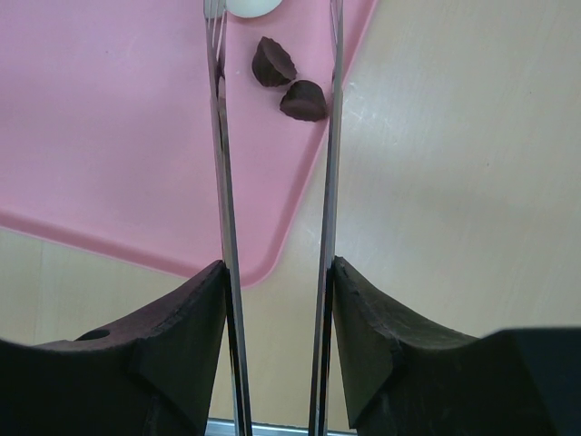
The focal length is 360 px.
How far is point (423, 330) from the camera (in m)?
0.075
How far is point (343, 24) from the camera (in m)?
0.231
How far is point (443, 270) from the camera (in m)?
0.292
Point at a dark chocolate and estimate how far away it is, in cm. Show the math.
Position in the image: (273, 67)
Opposite edges: (257, 49), (287, 83)
Size in pixels = √((287 - 257)² + (83 - 49)²) = 45 px
Actual size ≈ 2.6 cm
Depth = focal length × actual size / size in pixels = 360 × 2.6 / 45 = 20.8 cm
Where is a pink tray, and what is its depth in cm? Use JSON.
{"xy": [107, 174], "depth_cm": 23.8}
